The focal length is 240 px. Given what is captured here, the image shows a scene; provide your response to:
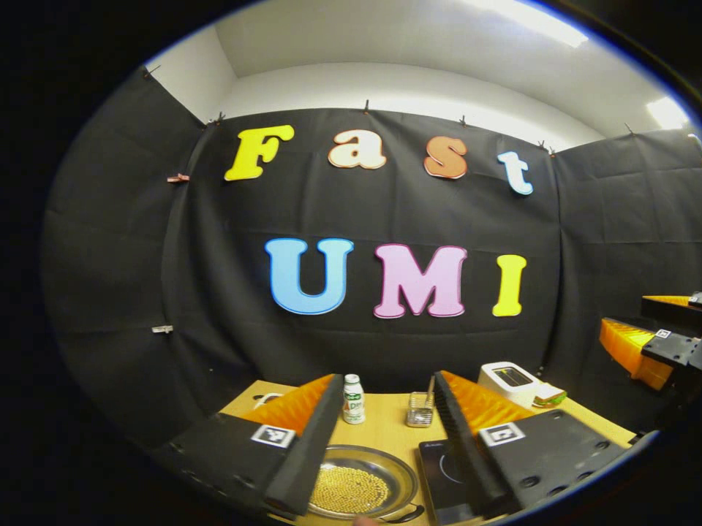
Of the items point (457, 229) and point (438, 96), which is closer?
point (457, 229)

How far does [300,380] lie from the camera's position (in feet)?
2.74

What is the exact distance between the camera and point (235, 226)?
916 millimetres

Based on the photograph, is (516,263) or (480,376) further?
(516,263)

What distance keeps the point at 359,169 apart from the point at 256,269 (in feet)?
2.06

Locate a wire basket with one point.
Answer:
(419, 411)

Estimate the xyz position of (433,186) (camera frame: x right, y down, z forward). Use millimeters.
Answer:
(341, -371, 896)

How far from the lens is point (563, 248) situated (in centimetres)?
81.2

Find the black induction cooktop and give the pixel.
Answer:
(444, 473)

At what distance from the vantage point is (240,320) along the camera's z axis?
2.802ft

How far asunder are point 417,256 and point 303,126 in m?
0.91

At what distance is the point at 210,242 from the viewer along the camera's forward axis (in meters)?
0.90

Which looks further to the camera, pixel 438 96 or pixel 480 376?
pixel 438 96

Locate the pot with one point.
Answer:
(362,486)

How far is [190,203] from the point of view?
0.93 metres

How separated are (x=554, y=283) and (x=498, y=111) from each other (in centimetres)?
131.0

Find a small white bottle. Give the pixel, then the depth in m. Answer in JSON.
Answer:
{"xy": [353, 399], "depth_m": 0.559}

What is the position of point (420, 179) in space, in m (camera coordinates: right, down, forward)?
(0.282, -0.406, 0.902)

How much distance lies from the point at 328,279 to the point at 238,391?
719 millimetres

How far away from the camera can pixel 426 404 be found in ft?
1.86

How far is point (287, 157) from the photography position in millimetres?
948
